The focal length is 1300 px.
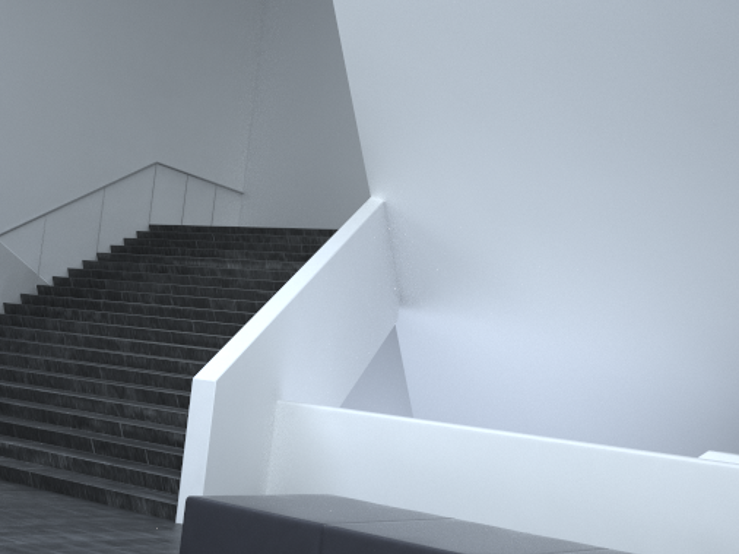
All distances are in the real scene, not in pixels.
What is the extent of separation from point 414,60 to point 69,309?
21.7 ft

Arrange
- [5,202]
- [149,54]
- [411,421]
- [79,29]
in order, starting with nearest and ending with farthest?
[411,421] → [5,202] → [79,29] → [149,54]

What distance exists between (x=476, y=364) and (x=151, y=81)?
26.2ft

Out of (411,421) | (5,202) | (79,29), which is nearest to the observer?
(411,421)

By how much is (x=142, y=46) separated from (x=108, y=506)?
468 inches

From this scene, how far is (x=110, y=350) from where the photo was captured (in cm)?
1647

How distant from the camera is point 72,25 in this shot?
2004 centimetres

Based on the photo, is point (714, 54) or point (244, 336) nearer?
point (714, 54)

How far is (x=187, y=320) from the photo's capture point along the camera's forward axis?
16.6 meters

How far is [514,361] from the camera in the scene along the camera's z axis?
17807mm

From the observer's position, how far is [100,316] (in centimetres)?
1770

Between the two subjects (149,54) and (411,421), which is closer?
(411,421)

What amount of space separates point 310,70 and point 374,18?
10919 millimetres

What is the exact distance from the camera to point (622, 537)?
1070 cm

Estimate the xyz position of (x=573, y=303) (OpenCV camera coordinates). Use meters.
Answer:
(2.47, 0.31, 15.84)

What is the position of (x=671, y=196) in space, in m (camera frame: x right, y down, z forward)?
(3.06, -0.82, 13.25)

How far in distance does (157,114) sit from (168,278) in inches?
182

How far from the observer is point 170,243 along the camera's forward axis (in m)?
21.2

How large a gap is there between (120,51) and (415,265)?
701cm

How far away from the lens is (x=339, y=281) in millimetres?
15144

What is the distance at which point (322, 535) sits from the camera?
7.77 metres

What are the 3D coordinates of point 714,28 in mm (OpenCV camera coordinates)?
(3000, -2161, 11285)

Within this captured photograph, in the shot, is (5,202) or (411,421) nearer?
(411,421)
